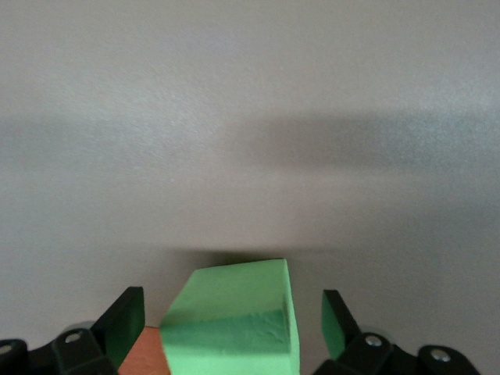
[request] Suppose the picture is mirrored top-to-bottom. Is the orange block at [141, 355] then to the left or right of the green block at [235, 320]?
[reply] left
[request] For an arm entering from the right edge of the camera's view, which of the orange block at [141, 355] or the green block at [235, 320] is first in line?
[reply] the green block
